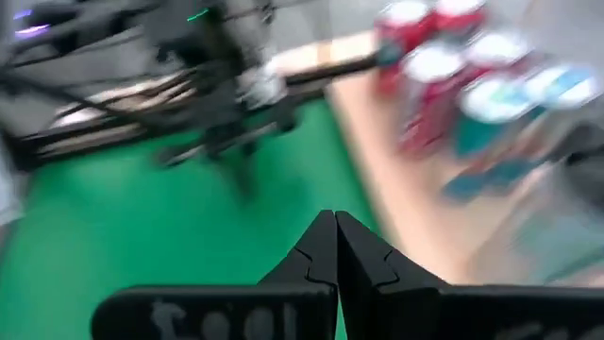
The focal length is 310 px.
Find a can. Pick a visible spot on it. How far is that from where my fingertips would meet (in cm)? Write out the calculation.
Where the fingertips would meet: at (335, 223), depth ≈ 10.9 cm
Can: at (435, 62), depth ≈ 30.5 cm
Forward = object depth - fingertip depth = 30.5 - 10.9 = 19.6 cm
Right of the fingertips ≈ 11.9 cm
Down from the fingertips ≈ -12.7 cm
Distance = √(forward² + right² + down²) = √(19.6² + 11.9² + (-12.7)²) = 26.2 cm
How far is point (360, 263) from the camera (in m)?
0.069
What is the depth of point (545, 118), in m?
0.262
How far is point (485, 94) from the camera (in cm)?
25.6
